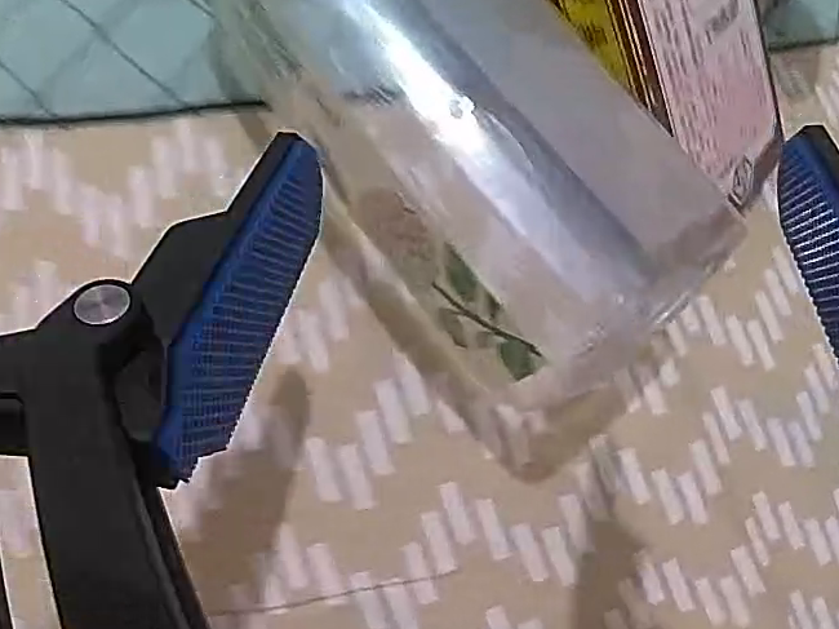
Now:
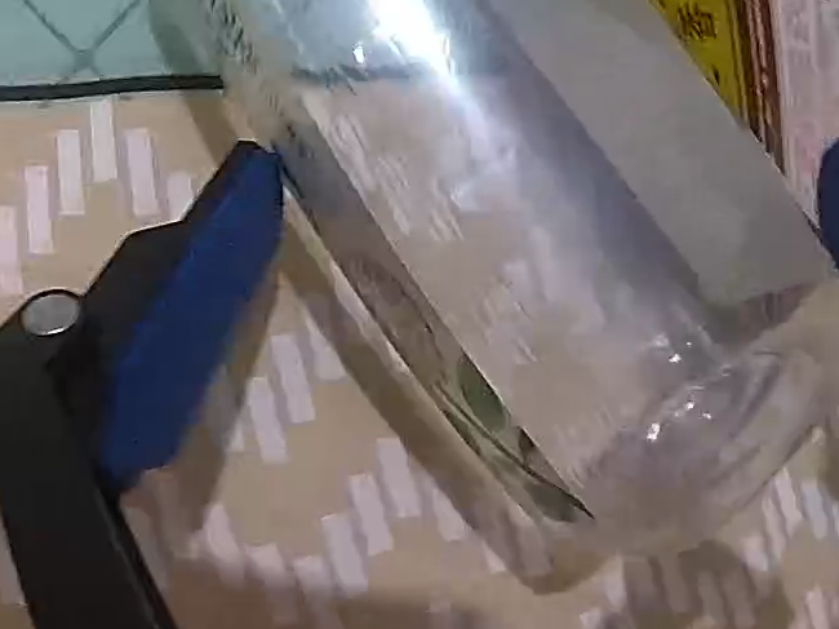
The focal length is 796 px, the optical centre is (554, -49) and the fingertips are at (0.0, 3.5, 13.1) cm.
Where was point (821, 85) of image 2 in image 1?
[697, 76]
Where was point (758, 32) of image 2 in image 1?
[636, 38]
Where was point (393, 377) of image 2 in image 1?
[403, 309]
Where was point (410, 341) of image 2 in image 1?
[422, 280]
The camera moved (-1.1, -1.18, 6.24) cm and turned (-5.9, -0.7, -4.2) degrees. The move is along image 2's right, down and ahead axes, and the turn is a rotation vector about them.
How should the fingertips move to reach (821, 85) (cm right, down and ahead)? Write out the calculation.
Same point in image 1: (697, 76)
Lens distortion: small
Corrected for the turn = (697, 76) rotated by (5.9, 0.7, 4.2) degrees = (699, 4)
Disparity in x = 699 - 821 = -122 px
Pixels from centre = 699 - 554 = 145 px
Depth = (focal length * move right - pixels from centre * move ahead) / disparity = (796 * (-1.1) - 145 * 6.24) / (-122) = (-875.6 - 904.8) / (-122) = -1780.4 / (-122) = 14.6 cm
Right of the camera: about 5.1 cm
Down from the camera: about 2.6 cm
From the fingertips = (right, down, depth) - fingertips = (5.1, 2.6, 14.6) - (0.0, 3.5, 13.1) = (5.1, -0.9, 1.5) cm
If I closed now, would that point be between the fingertips? no
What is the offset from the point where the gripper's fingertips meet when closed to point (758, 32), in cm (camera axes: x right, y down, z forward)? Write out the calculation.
Same point in image 1: (636, 38)
Lens distortion: small
Corrected for the turn = (636, 38) rotated by (5.9, 0.7, 4.2) degrees = (642, -38)
Disparity in x = 642 - 758 = -116 px
Pixels from centre = 642 - 554 = 88 px
Depth = (focal length * move right - pixels from centre * move ahead) / disparity = (796 * (-1.1) - 88 * 6.24) / (-116) = (-875.6 - 549.12) / (-116) = -1424.72 / (-116) = 12.3 cm
Right of the camera = (x - centre x) * depth / focal length = (758 - 554) * 12.3 / 796 = 3.2 cm
Down from the camera = (y - centre y) * depth / focal length = (32 - (-49)) * 12.3 / 796 = 1.3 cm
From the fingertips = (right, down, depth) - fingertips = (3.2, 1.3, 12.3) - (0.0, 3.5, 13.1) = (3.2, -2.2, -0.8) cm
If I closed now, would that point be between the fingertips? no
